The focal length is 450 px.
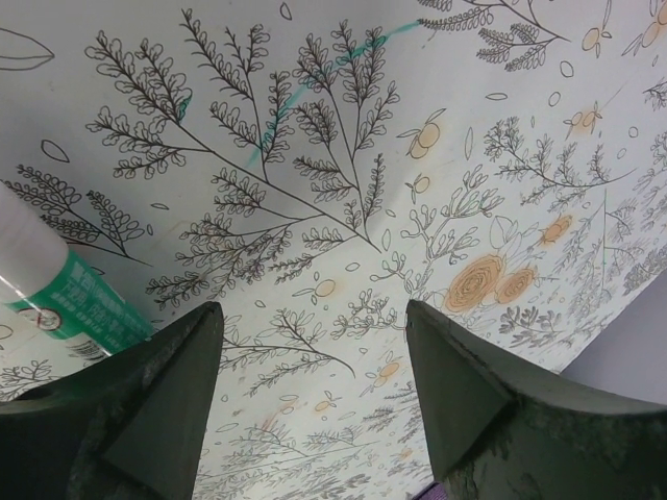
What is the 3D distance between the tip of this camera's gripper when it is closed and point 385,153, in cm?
5.8

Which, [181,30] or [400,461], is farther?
[400,461]

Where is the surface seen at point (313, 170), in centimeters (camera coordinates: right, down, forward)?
(-0.7, -2.5, 14.3)

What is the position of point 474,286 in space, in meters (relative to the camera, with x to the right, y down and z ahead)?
(0.074, 0.020, 0.241)

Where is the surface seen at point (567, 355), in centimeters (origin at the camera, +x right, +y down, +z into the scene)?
(20.8, 9.4, 40.6)

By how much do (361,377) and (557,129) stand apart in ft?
0.498

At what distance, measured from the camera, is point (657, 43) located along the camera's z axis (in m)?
0.191

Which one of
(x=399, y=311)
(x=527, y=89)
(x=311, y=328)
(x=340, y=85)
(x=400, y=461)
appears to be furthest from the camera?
(x=400, y=461)

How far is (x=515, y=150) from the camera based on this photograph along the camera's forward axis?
0.188 m

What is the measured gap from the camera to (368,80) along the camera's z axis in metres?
0.133

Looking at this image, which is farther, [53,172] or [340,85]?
[340,85]

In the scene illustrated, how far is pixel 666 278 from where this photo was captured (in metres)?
0.411

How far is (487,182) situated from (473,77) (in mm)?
52

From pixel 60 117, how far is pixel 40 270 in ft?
0.114

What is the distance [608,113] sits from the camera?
204 millimetres

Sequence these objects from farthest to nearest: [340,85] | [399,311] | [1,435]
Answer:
[399,311], [340,85], [1,435]

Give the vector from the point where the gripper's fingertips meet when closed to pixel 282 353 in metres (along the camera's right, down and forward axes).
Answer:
(-0.015, 0.025, 0.045)

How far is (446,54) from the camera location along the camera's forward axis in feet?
0.463

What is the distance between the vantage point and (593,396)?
0.072 m

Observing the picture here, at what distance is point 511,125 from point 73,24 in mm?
150

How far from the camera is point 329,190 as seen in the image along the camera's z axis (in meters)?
0.151

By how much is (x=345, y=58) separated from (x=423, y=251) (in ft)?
0.321

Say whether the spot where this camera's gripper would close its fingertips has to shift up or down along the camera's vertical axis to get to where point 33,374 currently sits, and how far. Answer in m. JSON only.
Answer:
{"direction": "down", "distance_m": 0.019}

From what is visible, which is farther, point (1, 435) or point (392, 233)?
point (392, 233)

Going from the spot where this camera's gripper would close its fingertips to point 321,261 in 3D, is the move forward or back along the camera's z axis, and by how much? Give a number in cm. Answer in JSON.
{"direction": "forward", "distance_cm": 2.2}

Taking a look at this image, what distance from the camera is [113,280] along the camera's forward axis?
130 millimetres

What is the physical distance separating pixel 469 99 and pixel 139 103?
0.108 m
